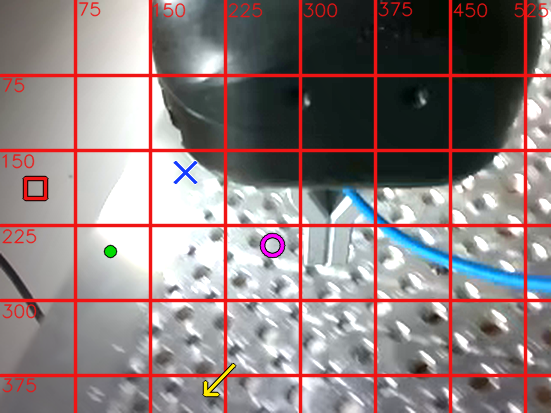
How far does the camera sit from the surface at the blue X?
0.270 metres.
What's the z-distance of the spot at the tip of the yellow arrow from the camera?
0.199 metres.
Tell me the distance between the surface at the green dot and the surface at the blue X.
0.054 metres.
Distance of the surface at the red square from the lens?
1.421 metres.
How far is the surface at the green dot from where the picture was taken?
0.256 metres.
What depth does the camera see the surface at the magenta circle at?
0.228 metres.
